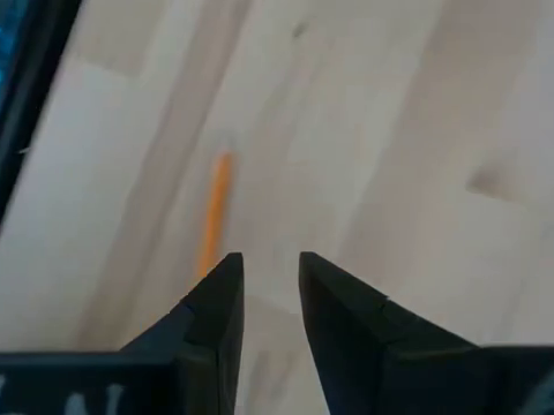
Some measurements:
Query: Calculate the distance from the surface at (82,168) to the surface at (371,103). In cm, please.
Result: 16.7 centimeters
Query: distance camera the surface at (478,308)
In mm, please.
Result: 204 millimeters
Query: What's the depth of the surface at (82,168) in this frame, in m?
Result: 0.209 meters
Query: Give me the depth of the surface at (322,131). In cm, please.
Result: 20.6 centimeters
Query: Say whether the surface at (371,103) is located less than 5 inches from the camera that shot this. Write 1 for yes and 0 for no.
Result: 0
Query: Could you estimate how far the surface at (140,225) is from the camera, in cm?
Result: 20.8 centimeters
